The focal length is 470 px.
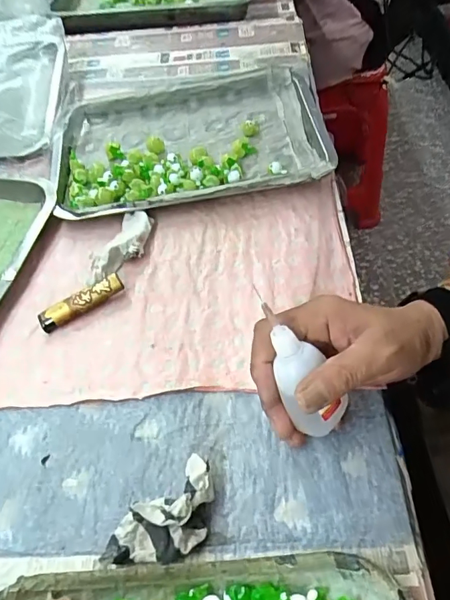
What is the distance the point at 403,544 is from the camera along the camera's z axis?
30.7cm

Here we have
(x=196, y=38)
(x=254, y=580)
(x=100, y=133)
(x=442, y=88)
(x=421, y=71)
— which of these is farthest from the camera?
(x=442, y=88)

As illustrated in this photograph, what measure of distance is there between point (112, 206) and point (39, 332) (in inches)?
5.79

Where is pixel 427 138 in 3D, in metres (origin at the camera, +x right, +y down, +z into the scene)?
(0.642, -0.513, 1.501)

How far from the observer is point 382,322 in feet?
1.060

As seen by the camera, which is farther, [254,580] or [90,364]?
[90,364]

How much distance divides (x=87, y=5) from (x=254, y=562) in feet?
3.078

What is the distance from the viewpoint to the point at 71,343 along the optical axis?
41.8 centimetres

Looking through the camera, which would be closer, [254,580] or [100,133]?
[254,580]

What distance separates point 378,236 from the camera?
1.359 metres

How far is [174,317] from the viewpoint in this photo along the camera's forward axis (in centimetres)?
42.4

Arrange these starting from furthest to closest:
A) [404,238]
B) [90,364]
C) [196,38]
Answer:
[404,238], [196,38], [90,364]

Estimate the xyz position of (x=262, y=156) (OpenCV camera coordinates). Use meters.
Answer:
(0.042, -0.161, 0.530)

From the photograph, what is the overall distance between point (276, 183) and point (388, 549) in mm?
333

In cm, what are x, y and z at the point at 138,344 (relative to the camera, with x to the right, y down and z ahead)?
(-7.4, 3.8, 40.9)

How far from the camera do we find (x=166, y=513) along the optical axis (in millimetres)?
304

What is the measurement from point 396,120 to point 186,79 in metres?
1.144

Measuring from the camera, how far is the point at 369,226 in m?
1.368

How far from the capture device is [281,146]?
0.540 m

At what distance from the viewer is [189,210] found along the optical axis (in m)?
0.487

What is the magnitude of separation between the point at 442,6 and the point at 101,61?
1.551 m

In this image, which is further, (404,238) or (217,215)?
(404,238)

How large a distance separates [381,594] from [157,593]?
0.135 meters
